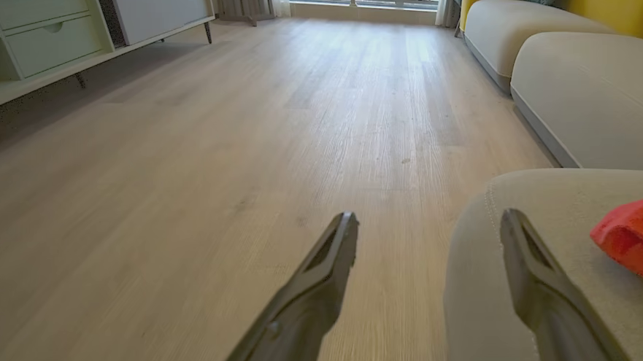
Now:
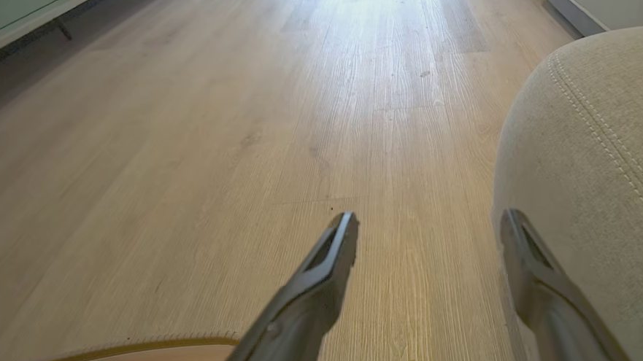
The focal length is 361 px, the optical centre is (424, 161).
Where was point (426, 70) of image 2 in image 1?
[407, 157]
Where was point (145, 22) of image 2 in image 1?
[159, 81]
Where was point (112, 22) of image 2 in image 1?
[127, 78]
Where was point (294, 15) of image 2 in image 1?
[297, 94]
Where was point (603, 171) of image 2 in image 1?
[501, 270]
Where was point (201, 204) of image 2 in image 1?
[193, 260]
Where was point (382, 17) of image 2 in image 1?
[374, 104]
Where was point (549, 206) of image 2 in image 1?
[473, 291]
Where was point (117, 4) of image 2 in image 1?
[133, 60]
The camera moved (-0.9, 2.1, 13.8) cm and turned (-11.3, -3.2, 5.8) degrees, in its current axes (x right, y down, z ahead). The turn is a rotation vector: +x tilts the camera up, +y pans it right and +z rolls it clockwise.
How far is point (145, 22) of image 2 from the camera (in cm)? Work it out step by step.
Match in image 1: (159, 81)
Lens distortion: too large to triangulate
Depth ≈ 158.8 cm
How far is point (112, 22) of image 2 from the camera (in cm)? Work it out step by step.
Match in image 1: (127, 78)
Lens distortion: too large to triangulate
Depth ≈ 161.6 cm
